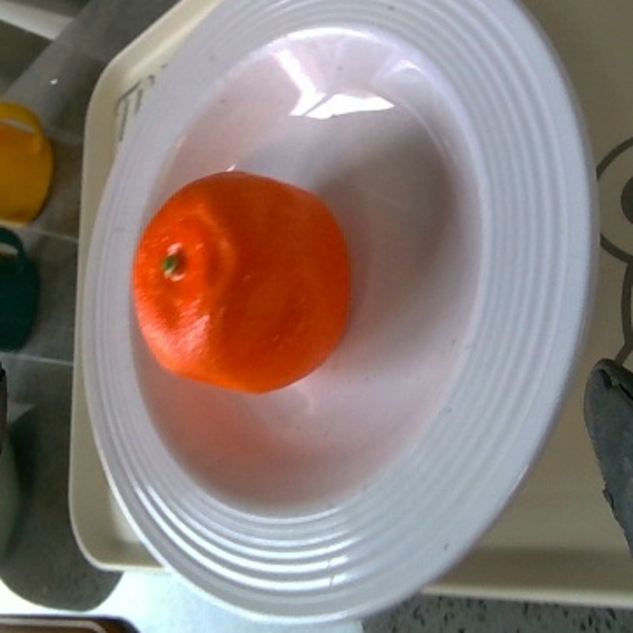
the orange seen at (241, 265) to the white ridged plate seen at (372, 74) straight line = 9 centimetres
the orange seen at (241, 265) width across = 7 centimetres
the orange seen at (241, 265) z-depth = 21 centimetres
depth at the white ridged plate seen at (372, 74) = 24 centimetres
